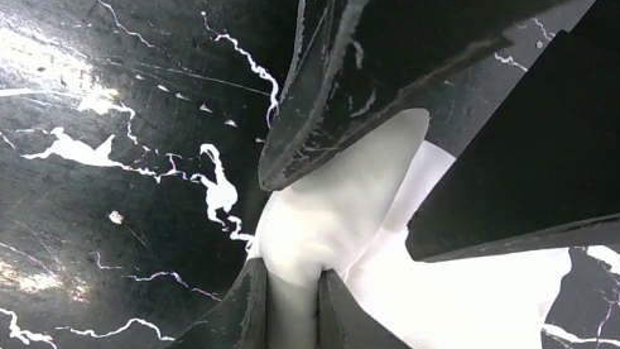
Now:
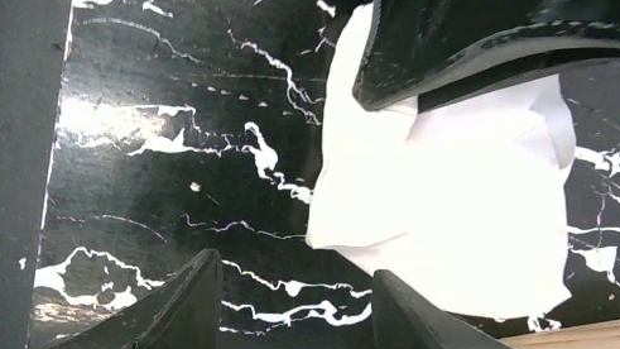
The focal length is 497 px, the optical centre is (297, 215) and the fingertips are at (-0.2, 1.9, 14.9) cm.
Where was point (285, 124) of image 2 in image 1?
[256, 155]
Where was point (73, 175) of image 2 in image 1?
out of view
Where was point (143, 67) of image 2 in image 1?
[67, 37]
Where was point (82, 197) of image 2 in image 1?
out of view
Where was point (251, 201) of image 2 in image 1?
[191, 248]
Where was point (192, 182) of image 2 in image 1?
[113, 211]
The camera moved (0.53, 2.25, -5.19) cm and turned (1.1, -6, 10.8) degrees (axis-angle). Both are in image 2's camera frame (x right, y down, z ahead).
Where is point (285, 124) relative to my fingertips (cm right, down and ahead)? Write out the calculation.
In image 1: (256, 155)
Lens distortion: small
Corrected for the turn = (256, 155) rotated by (-1.1, 6, -10.8) degrees = (298, 169)
Shift in y = 169 - 124 = 45 px
Pixels from centre = 169 - 215 = -46 px
Depth = (focal length * move down - pixels from centre * move ahead) / shift = (497 * 2.25 - (-46) * (-5.19)) / 45 = (1118.25 - 238.74) / 45 = 879.51 / 45 = 19.5 cm
Right of the camera = (x - centre x) * depth / focal length = (285 - 297) * 19.5 / 497 = -0.5 cm
Down from the camera = (y - centre y) * depth / focal length = (124 - 215) * 19.5 / 497 = -3.6 cm
Offset = (right, down, depth) - fingertips = (-0.5, -3.6, 19.5) - (-0.2, 1.9, 14.9) = (-0.3, -5.5, 4.6) cm
Is that point where the fingertips would close? no
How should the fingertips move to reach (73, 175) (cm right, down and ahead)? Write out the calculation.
In image 1: out of view, so can't triangulate
Estimated depth ~ 18.5 cm
Right of the camera = (x - centre x) * depth / focal length = (73 - 297) * 18.5 / 497 = -8.3 cm
Down from the camera = (y - centre y) * depth / focal length = (175 - 215) * 18.5 / 497 = -1.5 cm
Offset = (right, down, depth) - fingertips = (-8.3, -1.5, 18.5) - (-0.2, 1.9, 14.9) = (-8.1, -3.4, 3.6) cm
Is that point where the fingertips would close? no
